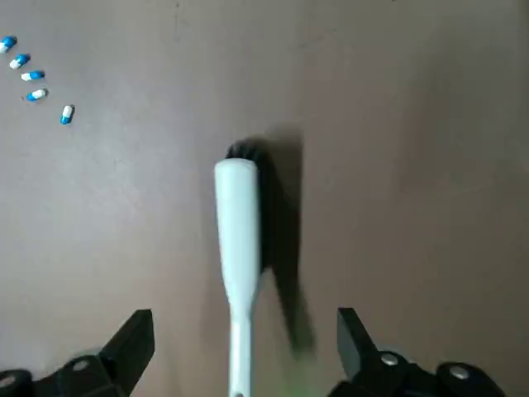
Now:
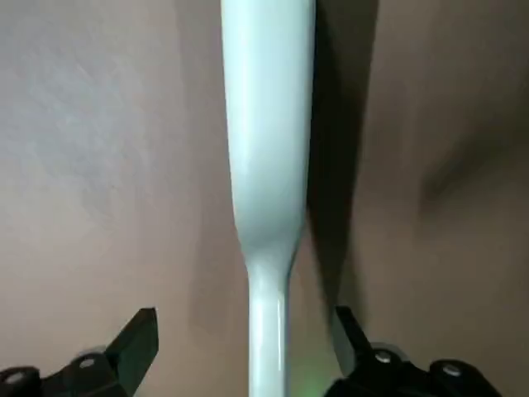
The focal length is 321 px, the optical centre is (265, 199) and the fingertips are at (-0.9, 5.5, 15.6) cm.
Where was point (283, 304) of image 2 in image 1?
[249, 327]
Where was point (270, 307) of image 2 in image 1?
[242, 328]
